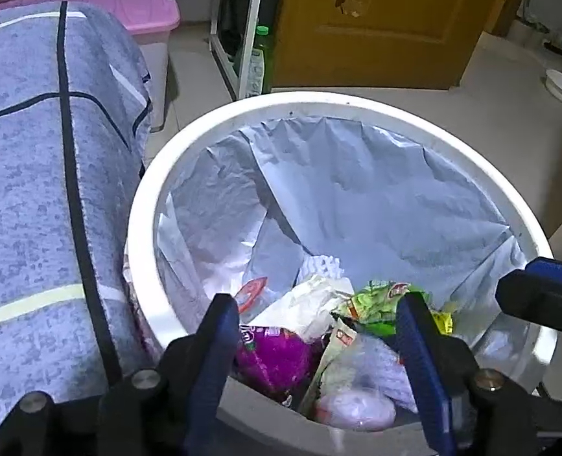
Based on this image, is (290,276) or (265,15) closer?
(290,276)

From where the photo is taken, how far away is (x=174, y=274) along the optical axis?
0.662ft

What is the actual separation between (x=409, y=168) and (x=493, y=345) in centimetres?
14.7

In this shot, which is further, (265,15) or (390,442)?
(265,15)

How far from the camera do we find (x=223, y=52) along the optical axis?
3.885ft

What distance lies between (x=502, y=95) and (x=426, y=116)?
2.025 feet

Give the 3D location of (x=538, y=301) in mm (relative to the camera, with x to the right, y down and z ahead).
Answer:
(96, 30, 126)

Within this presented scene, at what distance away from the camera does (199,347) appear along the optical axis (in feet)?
0.31

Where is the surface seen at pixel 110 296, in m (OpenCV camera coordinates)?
(-0.073, 0.030, 0.159)

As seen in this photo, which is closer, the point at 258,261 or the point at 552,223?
the point at 258,261

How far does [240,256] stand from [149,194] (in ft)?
0.53

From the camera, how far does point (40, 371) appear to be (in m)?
0.13

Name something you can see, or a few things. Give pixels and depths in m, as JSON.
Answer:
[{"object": "bin", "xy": [476, 168], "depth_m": 0.257}]

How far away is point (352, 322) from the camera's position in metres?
0.27

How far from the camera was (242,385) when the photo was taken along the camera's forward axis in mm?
140

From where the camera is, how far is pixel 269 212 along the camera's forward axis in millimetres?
324

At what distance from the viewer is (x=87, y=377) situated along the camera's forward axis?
0.425 ft

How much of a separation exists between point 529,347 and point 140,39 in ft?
2.83
